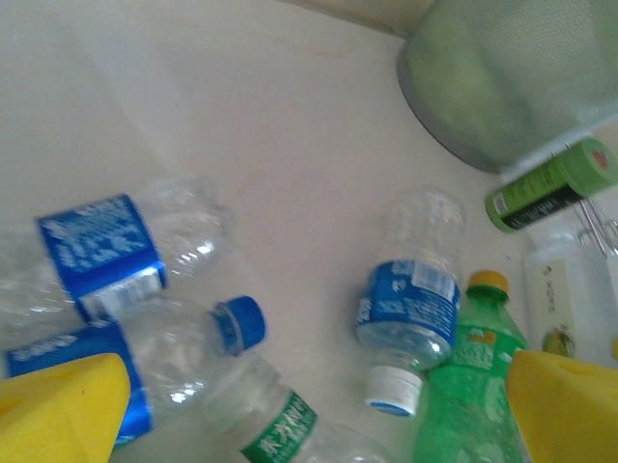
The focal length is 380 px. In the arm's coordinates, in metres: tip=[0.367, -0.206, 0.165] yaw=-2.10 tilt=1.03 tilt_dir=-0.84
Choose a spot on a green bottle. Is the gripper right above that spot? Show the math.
Green bottle: at (468, 426)
Going straight down, the gripper lands at: (211, 405)
Gap right in the image ≈ 0.150 m
Gap up in the image ≈ -0.009 m
Image right, in the arm's axes = (cos(yaw), sin(yaw)) = (cos(-2.10), sin(-2.10)) = (-0.505, -0.863)
Image up, in the arm's axes = (-sin(yaw), cos(yaw)) = (0.863, -0.505)
Move = gap right × image right + gap up × image up = 0.150 × (-0.505, -0.863) + (-0.009) × (0.863, -0.505) = (-0.084, -0.125) m
Goal = tip + move = (0.367, -0.206) + (-0.084, -0.125) = (0.283, -0.331) m
Distance to move = √((-0.084)² + (-0.125)²) = 0.151 m
Lined up (within 0.02 m)? 0.151 ≥ 0.02, so no
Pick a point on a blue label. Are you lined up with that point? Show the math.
Blue label: at (408, 291)
Going straight down, the gripper lands at: (211, 405)
Gap right in the image ≈ 0.109 m
Gap up in the image ≈ 0.066 m
Image right, in the arm's axes = (cos(yaw), sin(yaw)) = (cos(-2.10), sin(-2.10)) = (-0.505, -0.863)
Image up, in the arm's axes = (-sin(yaw), cos(yaw)) = (0.863, -0.505)
Move = gap right × image right + gap up × image up = 0.109 × (-0.505, -0.863) + 0.066 × (0.863, -0.505) = (0.002, -0.127) m
Goal = tip + move = (0.367, -0.206) + (0.002, -0.127) = (0.369, -0.333) m
Distance to move = √(0.002² + (-0.127)²) = 0.127 m
Lined up (within 0.02 m)? 0.127 ≥ 0.02, so no
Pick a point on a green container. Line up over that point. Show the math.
Green container: at (584, 169)
Going straight down, the gripper lands at: (211, 405)
Gap right in the image ≈ 0.275 m
Gap up in the image ≈ 0.183 m
Image right, in the arm's axes = (cos(yaw), sin(yaw)) = (cos(-2.10), sin(-2.10)) = (-0.505, -0.863)
Image up, in the arm's axes = (-sin(yaw), cos(yaw)) = (0.863, -0.505)
Move = gap right × image right + gap up × image up = 0.275 × (-0.505, -0.863) + 0.183 × (0.863, -0.505) = (0.019, -0.330) m
Goal = tip + move = (0.367, -0.206) + (0.019, -0.330) = (0.386, -0.536) m
Distance to move = √(0.019² + (-0.330)²) = 0.331 m
Lined up before the move (within 0.02 m)? 0.331 ≥ 0.02, so no
